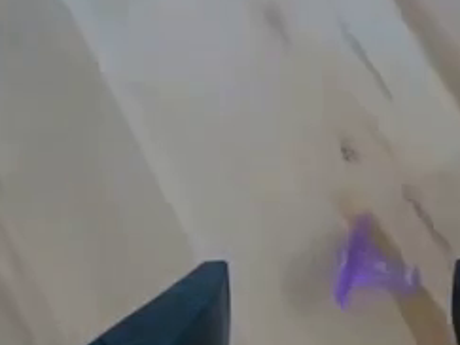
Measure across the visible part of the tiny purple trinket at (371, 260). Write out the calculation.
True size ≈ 2.0 cm
Opposite edges: (361, 217), (377, 287)
Size in the image = sqrt((377 - 361)^2 + (287 - 217)^2) = 72 px
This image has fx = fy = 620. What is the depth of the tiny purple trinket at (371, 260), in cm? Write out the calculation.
Depth = focal length * true size / size in the image = 620 * 2.0 / 72 = 17.2 cm
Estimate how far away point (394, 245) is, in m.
0.174
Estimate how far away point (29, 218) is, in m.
0.195
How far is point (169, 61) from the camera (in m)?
0.193
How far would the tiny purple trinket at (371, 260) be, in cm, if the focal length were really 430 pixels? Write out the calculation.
Depth = focal length * true size / size in the image = 430 * 2.0 / 72 = 11.9 cm
